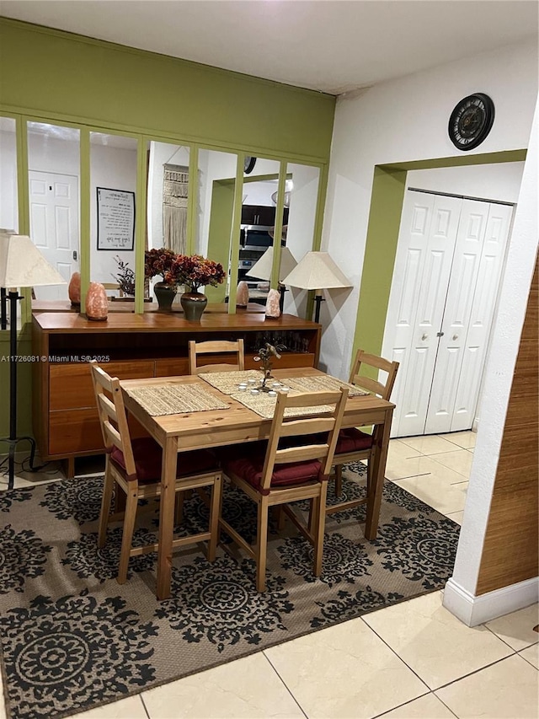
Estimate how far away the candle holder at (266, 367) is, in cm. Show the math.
Endpoints: (272, 344), (259, 391)
True span: about 26.7 cm
Apparent span = sqrt((272 - 259)^2 + (391 - 344)^2) = 49 px
Focal length: about 530 px
Distance from the camera = focal length * true span / apparent span = 530 * 26.7 / 49 = 288.8 cm
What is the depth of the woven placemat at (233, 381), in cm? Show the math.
Endpoints: (201, 379), (261, 374)
True span: about 35.0 cm
Apparent span = sqrt((261 - 201)^2 + (379 - 374)^2) = 60 px
Distance from the camera = focal length * true span / apparent span = 530 * 35.0 / 60 = 309.2 cm
